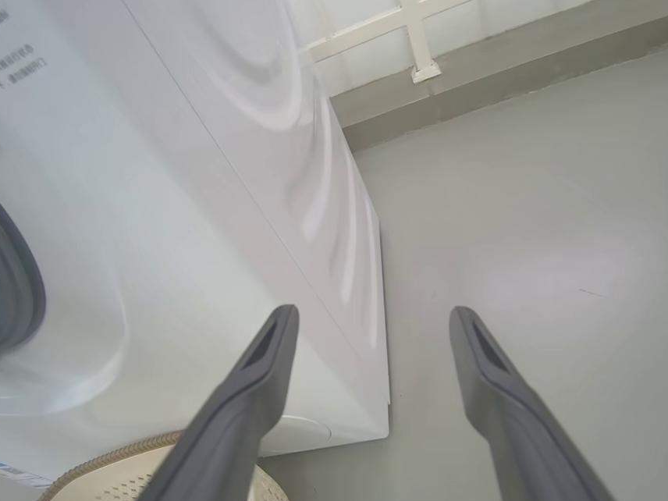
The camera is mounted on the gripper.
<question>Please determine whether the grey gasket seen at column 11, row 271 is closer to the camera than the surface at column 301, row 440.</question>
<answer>Yes</answer>
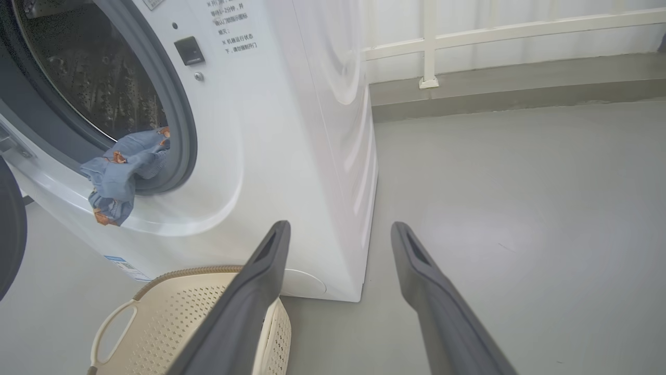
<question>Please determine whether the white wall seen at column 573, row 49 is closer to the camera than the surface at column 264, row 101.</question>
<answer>No</answer>
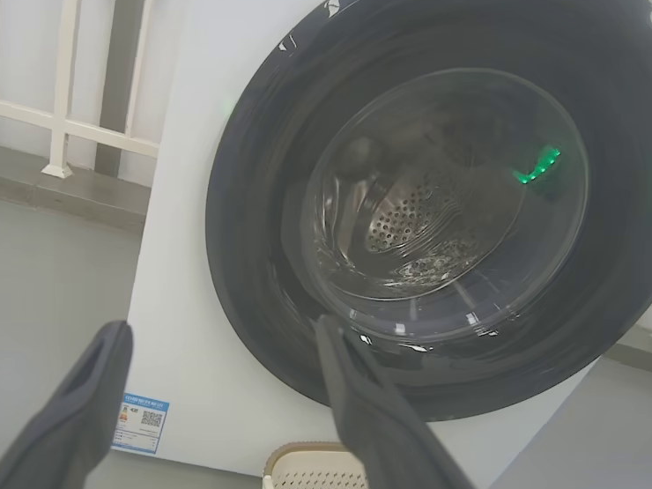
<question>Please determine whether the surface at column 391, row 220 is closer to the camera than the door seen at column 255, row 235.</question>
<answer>No</answer>
